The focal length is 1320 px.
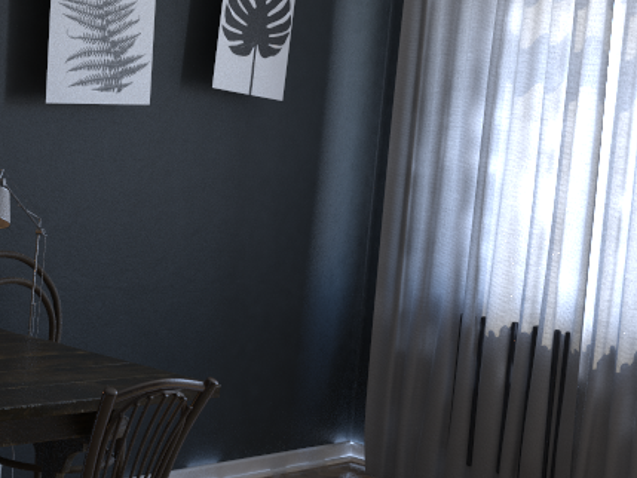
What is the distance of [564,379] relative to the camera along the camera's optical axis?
16.6 ft

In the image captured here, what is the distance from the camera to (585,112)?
5019mm

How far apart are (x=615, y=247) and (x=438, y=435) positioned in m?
1.09

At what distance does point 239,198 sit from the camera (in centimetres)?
511

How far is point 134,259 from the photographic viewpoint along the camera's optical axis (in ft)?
15.4

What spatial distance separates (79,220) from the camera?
448 centimetres

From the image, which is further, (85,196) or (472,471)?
(472,471)

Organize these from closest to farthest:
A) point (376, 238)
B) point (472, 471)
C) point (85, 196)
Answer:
1. point (85, 196)
2. point (472, 471)
3. point (376, 238)

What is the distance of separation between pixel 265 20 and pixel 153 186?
2.55ft

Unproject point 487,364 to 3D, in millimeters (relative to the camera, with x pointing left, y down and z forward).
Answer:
(-657, 488, 5213)

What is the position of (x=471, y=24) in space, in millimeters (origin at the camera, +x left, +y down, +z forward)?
(-608, -858, 5275)

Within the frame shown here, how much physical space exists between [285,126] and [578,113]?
1.14 metres

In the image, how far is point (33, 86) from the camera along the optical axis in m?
4.26

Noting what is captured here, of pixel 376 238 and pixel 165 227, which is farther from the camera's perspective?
pixel 376 238

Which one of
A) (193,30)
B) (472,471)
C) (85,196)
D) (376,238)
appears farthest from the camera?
(376,238)

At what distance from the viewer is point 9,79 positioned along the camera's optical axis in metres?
4.18

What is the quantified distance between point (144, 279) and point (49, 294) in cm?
44

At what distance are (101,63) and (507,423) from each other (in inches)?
83.2

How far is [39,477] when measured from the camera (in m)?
4.20

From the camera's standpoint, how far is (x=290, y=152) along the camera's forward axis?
532 centimetres

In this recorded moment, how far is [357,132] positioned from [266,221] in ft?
2.19

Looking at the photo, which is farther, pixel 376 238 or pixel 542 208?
pixel 376 238

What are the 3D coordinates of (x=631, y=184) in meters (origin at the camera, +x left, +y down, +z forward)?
(-1.14, -0.20, 4.87)
